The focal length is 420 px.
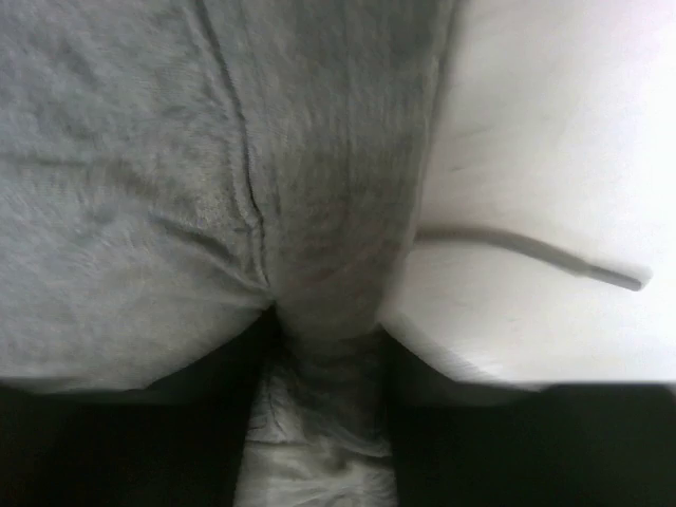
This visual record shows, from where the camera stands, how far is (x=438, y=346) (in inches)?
6.32

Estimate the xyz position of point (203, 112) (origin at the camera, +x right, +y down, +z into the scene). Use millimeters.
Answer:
(-34, -37, 104)

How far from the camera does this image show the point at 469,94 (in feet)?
0.34

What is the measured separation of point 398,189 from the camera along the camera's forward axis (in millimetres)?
113

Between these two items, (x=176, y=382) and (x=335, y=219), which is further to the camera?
(x=335, y=219)

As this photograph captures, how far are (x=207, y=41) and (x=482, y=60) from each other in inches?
2.56

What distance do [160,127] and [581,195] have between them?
11.8 centimetres

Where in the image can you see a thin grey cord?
(528, 254)

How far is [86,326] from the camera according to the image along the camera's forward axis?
6.09 inches

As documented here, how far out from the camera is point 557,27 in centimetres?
9.4

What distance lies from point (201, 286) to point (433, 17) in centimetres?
10.1

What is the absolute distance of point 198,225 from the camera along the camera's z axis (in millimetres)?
120

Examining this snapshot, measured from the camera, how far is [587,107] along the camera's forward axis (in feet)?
0.34

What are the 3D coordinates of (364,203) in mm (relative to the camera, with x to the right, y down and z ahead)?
(7, -16, 114)

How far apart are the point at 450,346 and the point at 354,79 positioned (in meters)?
0.11

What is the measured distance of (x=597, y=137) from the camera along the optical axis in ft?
0.35

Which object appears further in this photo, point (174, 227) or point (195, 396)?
point (174, 227)

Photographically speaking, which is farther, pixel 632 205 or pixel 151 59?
pixel 632 205
